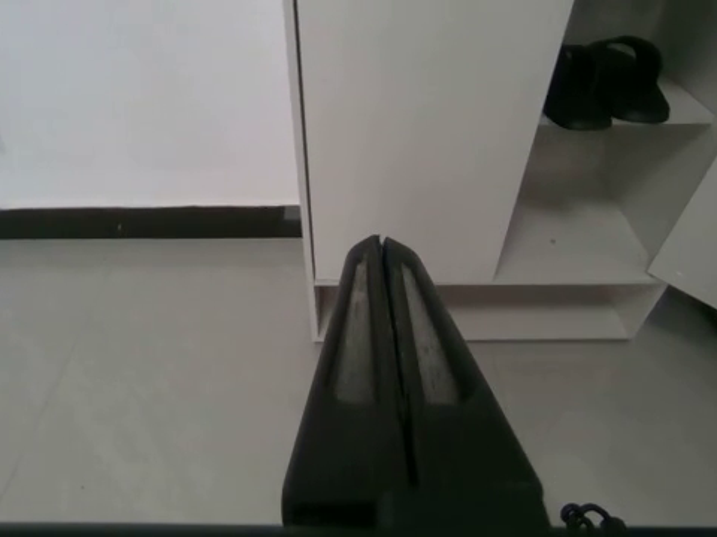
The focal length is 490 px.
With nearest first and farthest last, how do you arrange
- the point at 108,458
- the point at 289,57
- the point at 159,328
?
the point at 289,57, the point at 108,458, the point at 159,328

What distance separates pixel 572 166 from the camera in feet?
2.645

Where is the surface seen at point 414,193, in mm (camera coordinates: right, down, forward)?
(58, -80, 524)

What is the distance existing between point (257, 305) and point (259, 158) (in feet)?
0.761

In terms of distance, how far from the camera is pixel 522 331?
726 mm

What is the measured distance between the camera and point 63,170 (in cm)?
77.6

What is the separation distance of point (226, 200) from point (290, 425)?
399 millimetres

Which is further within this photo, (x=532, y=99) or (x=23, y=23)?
(x=23, y=23)

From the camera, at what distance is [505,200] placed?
0.540 m

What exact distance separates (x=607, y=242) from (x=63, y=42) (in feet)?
2.590

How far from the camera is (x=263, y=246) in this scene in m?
0.851

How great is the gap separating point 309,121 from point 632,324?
0.551m

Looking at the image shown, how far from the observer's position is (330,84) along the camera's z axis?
17.20 inches

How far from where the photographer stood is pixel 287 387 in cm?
66.7

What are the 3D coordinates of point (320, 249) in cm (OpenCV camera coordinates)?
(-4.5, -2.2, 57.2)

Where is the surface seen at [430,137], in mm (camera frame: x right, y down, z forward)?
(69, -126, 480)

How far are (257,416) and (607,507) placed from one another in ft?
1.411

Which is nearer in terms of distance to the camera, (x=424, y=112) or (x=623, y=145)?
(x=424, y=112)

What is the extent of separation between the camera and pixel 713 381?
697mm

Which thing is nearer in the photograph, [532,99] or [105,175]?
[532,99]

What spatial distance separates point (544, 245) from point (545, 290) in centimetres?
11.0

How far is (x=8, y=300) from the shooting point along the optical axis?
0.766m

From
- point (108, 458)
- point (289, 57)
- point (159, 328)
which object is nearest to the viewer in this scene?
point (289, 57)
